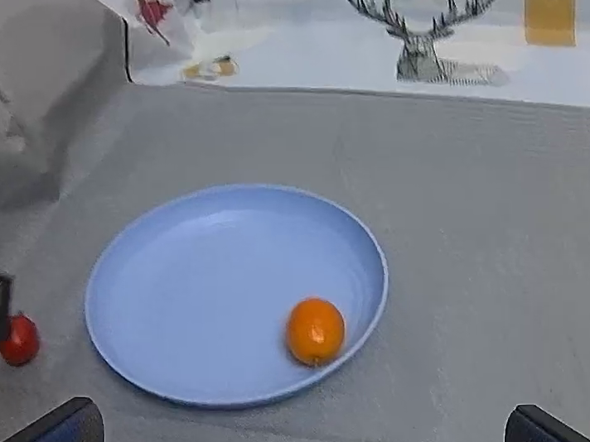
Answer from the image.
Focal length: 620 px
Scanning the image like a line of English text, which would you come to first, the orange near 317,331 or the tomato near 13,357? the tomato
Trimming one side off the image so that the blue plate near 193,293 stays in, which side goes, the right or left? right
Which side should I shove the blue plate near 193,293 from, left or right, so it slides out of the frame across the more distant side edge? left
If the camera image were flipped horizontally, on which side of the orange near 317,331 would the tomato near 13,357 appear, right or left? right
